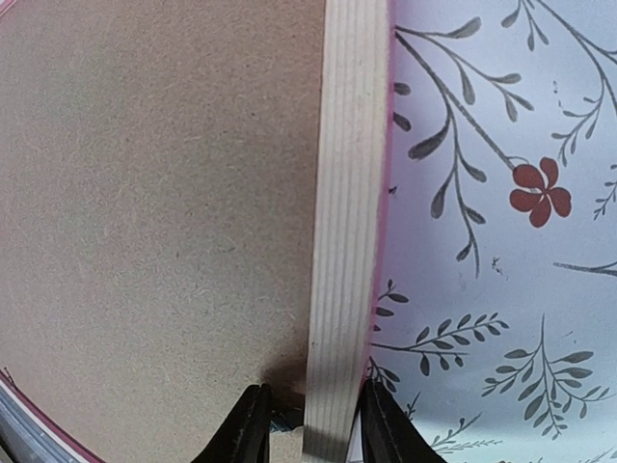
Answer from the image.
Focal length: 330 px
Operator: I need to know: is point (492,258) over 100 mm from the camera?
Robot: No.
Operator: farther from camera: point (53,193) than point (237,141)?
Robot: Yes.
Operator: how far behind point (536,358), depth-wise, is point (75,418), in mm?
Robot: About 75 mm.
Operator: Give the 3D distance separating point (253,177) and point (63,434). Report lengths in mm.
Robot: About 264 mm.
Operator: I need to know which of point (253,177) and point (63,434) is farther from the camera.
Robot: Point (63,434).
